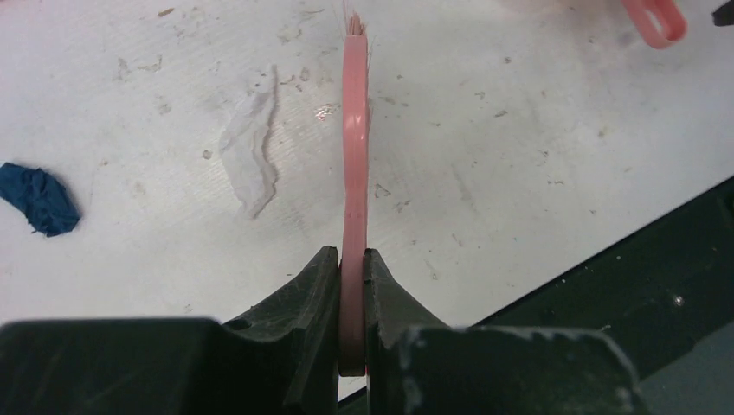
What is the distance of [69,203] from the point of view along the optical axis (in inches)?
11.14

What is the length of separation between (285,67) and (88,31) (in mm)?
146

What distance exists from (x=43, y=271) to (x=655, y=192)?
1.741ft

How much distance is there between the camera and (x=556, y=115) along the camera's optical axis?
32.5 centimetres

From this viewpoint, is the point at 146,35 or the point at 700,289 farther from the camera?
the point at 700,289

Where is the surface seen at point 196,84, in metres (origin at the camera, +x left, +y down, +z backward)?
(0.131, -0.100, -0.290)

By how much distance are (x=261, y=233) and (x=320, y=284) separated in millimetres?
221

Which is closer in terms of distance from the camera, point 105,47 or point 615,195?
point 105,47

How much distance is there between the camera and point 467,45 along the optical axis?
1.017 feet

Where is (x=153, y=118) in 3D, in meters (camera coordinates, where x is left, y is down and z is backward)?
(0.164, -0.073, -0.289)

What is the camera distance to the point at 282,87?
11.71 inches

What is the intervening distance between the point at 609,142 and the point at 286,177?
0.29 meters

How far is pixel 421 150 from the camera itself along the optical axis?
0.32 metres

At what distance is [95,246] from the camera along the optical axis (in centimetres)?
29.5

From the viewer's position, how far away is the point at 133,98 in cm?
28.6

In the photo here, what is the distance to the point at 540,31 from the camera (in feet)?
1.03

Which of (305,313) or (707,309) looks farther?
(707,309)

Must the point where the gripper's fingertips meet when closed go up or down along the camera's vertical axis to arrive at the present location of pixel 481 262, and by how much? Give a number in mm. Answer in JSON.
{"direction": "down", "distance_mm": 28}

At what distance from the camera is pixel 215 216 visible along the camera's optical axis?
0.993 feet

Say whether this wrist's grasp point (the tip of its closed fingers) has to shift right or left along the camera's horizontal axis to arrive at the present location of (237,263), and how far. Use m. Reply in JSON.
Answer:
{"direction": "left", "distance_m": 0.100}

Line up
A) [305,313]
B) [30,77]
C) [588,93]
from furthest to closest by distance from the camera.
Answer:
1. [588,93]
2. [30,77]
3. [305,313]

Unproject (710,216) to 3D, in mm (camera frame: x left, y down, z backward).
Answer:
(-329, 4, -353)

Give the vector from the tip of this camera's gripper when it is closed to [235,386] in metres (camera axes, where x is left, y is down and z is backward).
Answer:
(0.009, 0.002, 0.109)

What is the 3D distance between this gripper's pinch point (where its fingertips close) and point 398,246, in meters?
0.18

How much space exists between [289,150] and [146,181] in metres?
0.11

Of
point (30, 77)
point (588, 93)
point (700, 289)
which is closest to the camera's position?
point (30, 77)

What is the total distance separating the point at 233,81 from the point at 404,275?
0.21m
